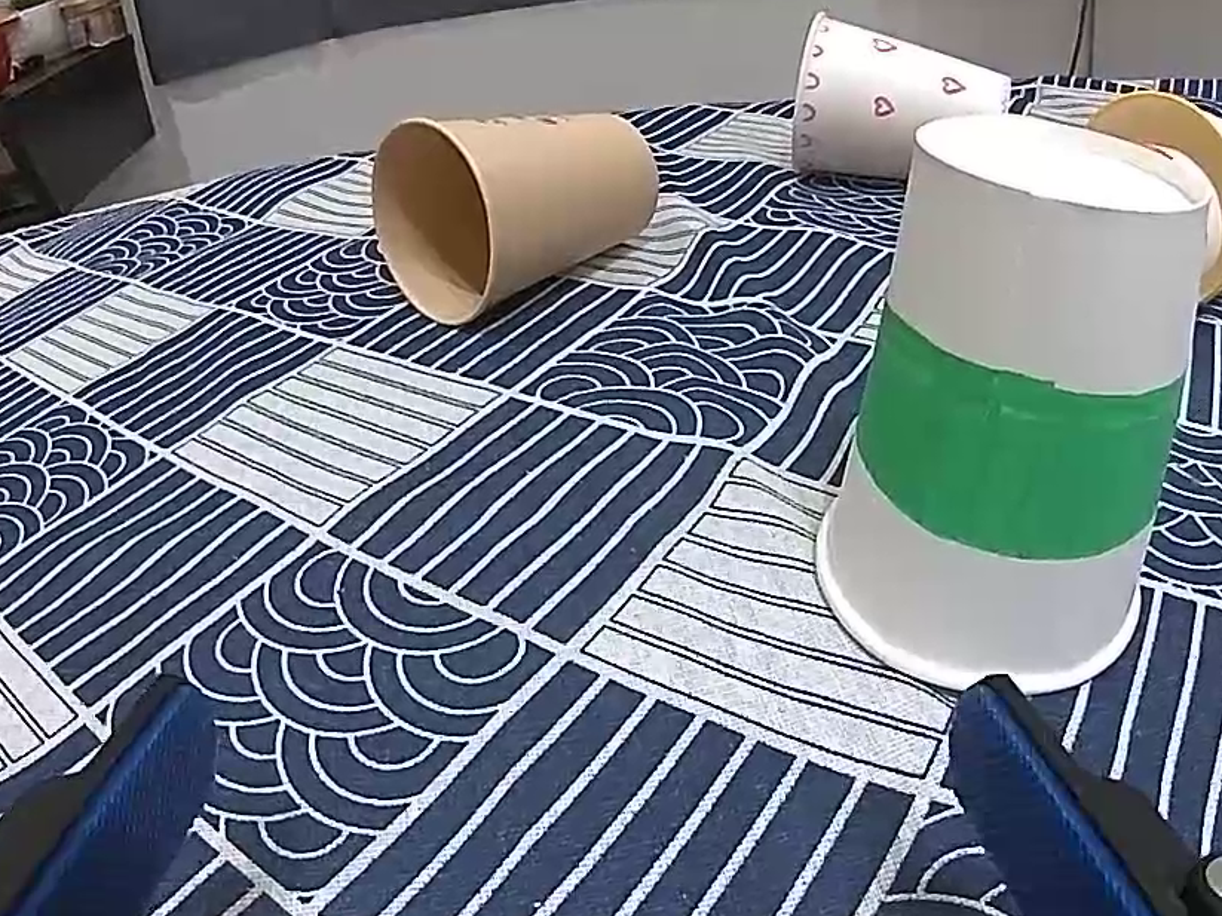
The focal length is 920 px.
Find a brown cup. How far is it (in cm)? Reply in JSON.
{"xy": [518, 181], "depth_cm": 27.8}
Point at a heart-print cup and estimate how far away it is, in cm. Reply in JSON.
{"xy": [864, 94], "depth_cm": 35.0}
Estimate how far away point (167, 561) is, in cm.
21.3
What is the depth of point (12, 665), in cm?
18.4
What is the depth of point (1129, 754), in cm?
13.7
